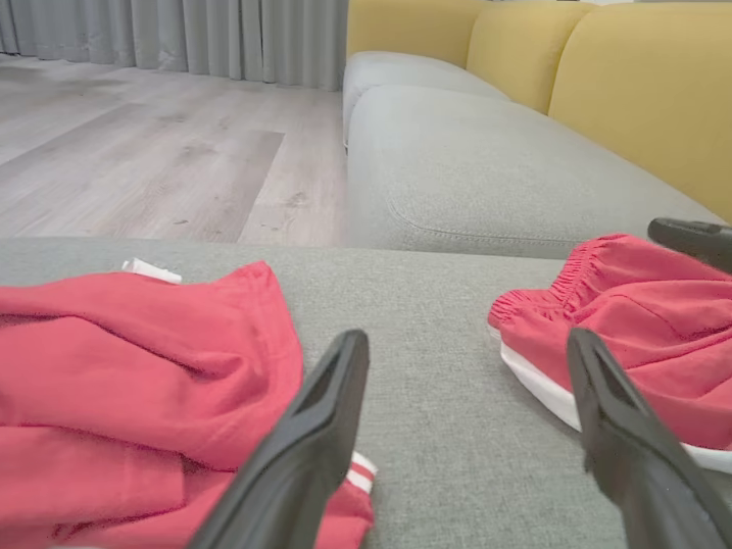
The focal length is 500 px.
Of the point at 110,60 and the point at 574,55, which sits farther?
the point at 110,60

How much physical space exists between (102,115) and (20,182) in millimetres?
827

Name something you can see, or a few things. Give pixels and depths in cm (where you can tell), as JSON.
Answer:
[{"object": "grey seat", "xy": [478, 164], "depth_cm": 73.0}, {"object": "white tag", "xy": [151, 272]}]

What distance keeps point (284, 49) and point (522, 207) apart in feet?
10.44

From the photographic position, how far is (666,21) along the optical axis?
3.284 feet

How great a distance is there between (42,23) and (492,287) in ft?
12.51

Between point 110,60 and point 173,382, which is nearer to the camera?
point 173,382

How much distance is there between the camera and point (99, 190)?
5.036 ft

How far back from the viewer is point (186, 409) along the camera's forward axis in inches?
7.93

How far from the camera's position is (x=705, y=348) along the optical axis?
243mm

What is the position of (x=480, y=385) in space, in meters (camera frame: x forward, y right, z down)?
(0.251, 0.059, 0.058)

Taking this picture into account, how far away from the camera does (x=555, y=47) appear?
1515mm

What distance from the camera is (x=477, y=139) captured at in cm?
86.7

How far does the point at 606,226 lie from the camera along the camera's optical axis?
23.68 inches

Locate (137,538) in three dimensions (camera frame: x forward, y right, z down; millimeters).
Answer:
(156, -67, 79)

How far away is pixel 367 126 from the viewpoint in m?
1.10

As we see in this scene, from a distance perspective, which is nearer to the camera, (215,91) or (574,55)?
(574,55)

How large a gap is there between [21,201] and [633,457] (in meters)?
1.63
